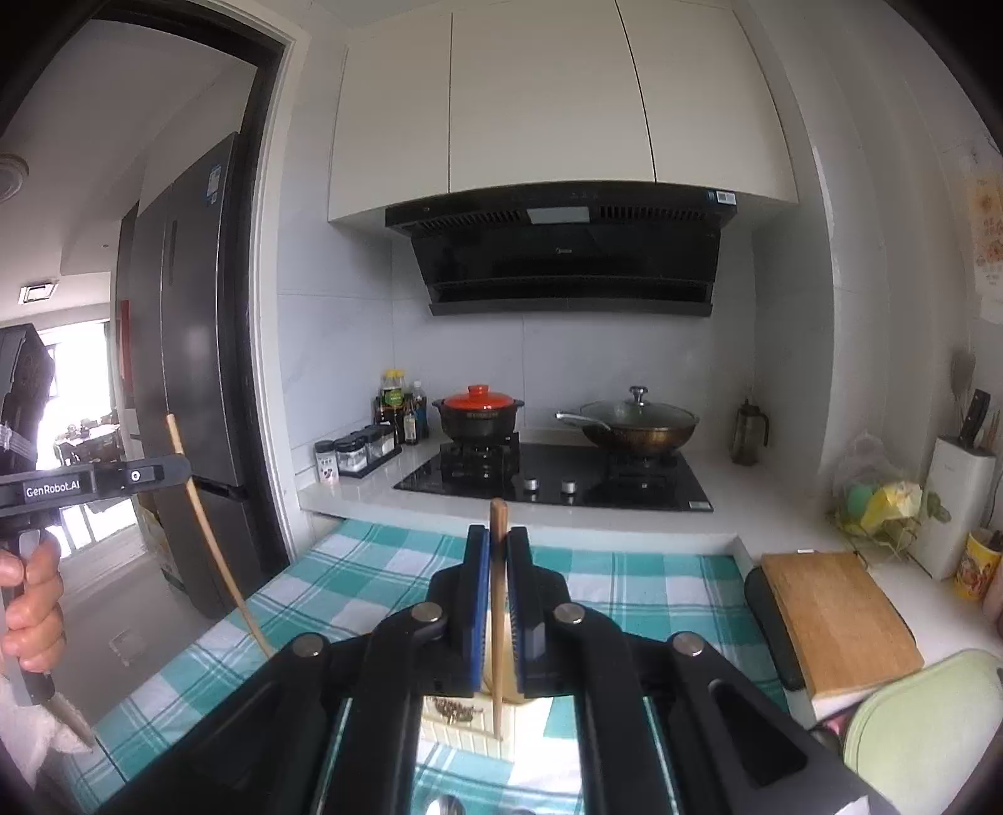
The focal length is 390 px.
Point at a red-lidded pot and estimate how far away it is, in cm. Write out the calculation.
Pixel: (482, 417)
Opposite edges: (439, 410), (515, 416)
Size in the image = √((515 - 439)² + (416 - 410)²) = 76 px
Actual size ≈ 20.5 cm
Distance from the camera = focal length × actual size / size in the image = 390 × 20.5 / 76 = 105.2 cm
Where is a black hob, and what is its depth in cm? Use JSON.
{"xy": [461, 465], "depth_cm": 102.7}
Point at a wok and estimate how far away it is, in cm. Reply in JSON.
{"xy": [639, 428], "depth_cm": 82.0}
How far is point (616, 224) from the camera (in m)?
0.885
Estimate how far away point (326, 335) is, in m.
0.994
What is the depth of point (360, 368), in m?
1.178
